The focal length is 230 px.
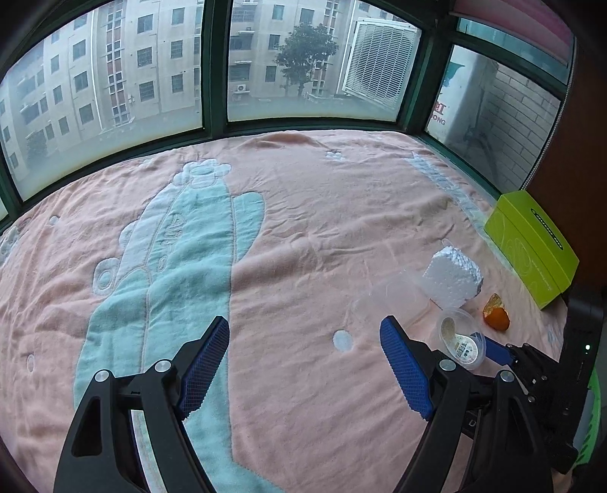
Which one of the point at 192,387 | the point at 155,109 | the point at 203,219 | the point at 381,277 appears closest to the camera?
the point at 192,387

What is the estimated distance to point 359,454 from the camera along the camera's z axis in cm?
13.6

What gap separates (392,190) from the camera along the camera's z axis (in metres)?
0.38

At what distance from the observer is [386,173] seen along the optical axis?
0.42 m

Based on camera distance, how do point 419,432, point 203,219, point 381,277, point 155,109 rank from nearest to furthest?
1. point 419,432
2. point 381,277
3. point 203,219
4. point 155,109

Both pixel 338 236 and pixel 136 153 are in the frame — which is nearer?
pixel 338 236

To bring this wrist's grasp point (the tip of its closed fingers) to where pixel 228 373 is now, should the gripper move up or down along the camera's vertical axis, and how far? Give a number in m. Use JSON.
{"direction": "down", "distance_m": 0.062}

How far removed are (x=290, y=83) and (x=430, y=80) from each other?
1.536 ft

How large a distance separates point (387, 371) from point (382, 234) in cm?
17.9

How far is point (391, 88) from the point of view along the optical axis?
55.4 centimetres

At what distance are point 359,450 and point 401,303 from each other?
0.16m

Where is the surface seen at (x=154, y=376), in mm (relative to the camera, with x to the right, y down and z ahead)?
(-54, 43, 64)

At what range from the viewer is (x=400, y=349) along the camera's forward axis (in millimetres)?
89

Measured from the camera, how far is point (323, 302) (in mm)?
227

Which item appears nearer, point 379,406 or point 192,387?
point 192,387

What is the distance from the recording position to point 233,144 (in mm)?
421

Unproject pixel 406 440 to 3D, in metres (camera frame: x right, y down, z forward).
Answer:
(0.091, 0.160, 0.143)

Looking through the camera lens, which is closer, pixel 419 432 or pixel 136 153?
pixel 419 432

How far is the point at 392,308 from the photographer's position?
0.756 feet

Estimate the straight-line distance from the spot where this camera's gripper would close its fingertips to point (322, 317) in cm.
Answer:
9.1

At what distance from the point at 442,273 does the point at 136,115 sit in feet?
2.03

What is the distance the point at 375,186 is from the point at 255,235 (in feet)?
0.77

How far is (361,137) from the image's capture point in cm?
52.8

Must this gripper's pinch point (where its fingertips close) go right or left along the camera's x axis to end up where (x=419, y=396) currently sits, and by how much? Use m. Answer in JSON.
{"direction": "right", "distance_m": 0.042}

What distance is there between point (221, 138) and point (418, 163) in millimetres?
468

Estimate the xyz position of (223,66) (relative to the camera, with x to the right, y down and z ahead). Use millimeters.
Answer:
(-160, -386, 332)

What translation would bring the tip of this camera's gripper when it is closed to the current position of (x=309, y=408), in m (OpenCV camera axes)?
(0.006, 0.087, 0.031)
